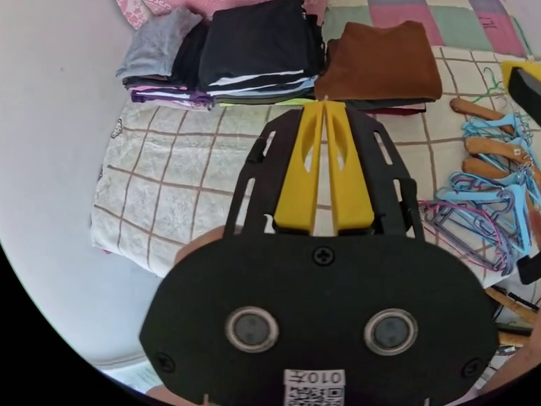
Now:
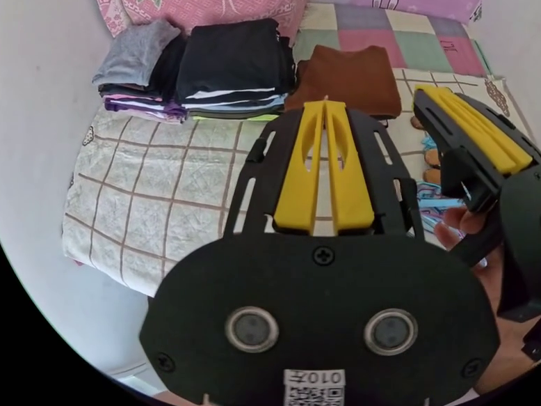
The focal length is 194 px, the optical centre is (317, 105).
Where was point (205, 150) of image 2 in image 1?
[233, 137]
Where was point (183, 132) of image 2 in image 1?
[211, 119]
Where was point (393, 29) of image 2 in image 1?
[429, 4]
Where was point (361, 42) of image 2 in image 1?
[395, 18]
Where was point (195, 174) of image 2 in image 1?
[223, 162]
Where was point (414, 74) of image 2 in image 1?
[453, 53]
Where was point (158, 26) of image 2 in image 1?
[178, 15]
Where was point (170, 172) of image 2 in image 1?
[198, 160]
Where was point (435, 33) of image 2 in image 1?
[473, 8]
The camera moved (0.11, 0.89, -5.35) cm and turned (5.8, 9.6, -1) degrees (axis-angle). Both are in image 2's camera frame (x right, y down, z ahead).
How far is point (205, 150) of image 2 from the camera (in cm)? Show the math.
Match in image 1: (233, 137)
Lens distortion: too large to triangulate
Depth ~ 70.2 cm
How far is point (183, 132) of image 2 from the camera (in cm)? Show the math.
Match in image 1: (211, 119)
Lens distortion: too large to triangulate
Depth ~ 73.7 cm
